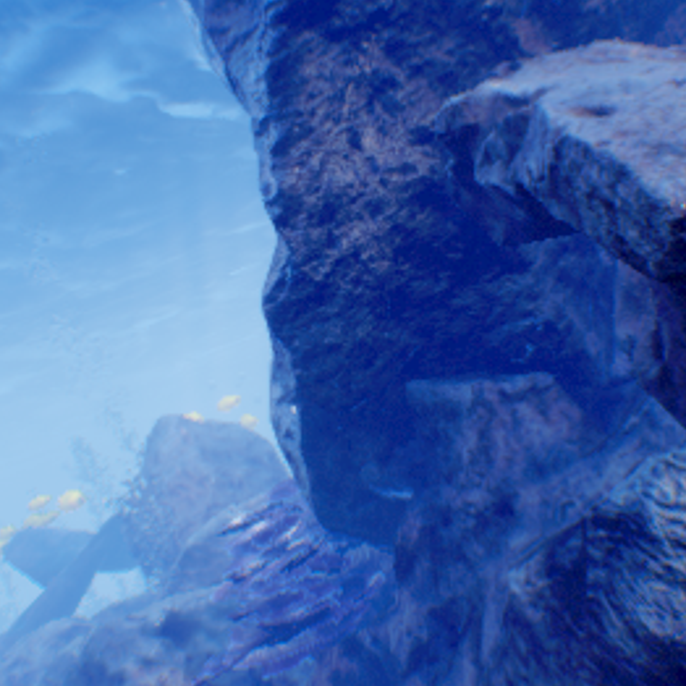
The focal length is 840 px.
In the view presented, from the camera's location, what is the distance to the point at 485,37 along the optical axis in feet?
18.9

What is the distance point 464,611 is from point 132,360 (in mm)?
51707

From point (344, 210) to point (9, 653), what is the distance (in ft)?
39.6

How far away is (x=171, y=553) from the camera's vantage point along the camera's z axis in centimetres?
1391

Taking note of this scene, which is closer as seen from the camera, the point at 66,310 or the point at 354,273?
the point at 354,273

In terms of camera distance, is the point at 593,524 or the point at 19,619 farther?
the point at 19,619

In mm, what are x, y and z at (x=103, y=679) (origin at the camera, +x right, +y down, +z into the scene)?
(-2490, 3465, 9120)

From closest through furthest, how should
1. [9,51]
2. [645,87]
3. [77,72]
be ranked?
[645,87] → [9,51] → [77,72]

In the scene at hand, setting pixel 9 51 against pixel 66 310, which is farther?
pixel 66 310

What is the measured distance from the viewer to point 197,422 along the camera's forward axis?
594 inches

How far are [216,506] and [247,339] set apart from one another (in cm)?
5578

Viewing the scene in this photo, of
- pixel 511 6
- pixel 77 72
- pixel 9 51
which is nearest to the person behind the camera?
pixel 511 6

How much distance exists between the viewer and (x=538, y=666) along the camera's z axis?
14.7 feet

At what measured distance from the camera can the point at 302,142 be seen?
5873 mm

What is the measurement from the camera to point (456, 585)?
633 centimetres

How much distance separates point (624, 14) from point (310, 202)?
2.83 meters

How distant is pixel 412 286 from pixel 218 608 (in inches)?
207

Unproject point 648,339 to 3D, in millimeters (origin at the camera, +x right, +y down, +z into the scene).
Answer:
(1473, -34, 4023)

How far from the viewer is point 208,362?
7334cm

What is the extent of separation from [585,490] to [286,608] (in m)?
3.75

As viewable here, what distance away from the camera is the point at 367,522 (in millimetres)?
7523

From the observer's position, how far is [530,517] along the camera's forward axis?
551cm

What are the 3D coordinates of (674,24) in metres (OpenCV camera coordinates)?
(2.69, -2.60, 6.56)
